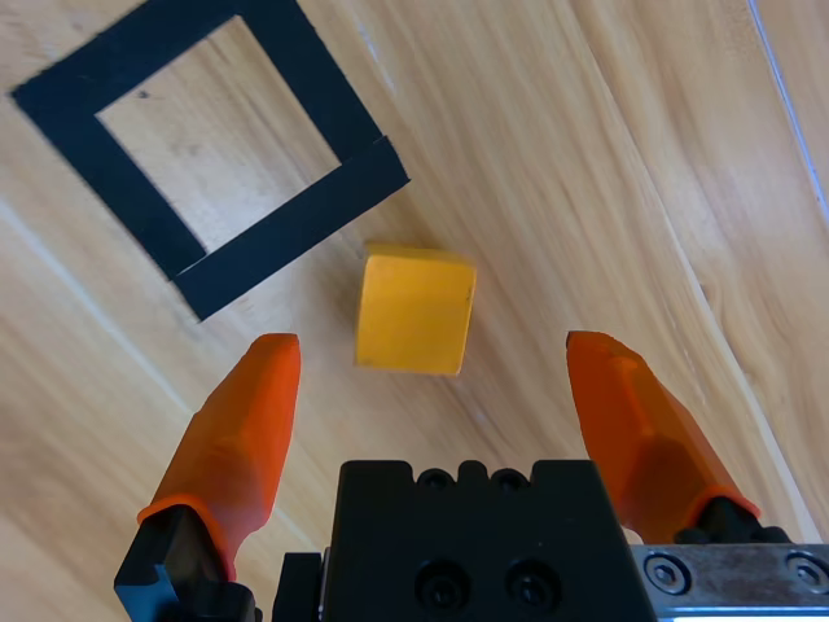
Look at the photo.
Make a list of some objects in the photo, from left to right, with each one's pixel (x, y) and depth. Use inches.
- black square tape outline: [64, 101]; 7.1 in
- yellow cube: [416, 303]; 7.1 in

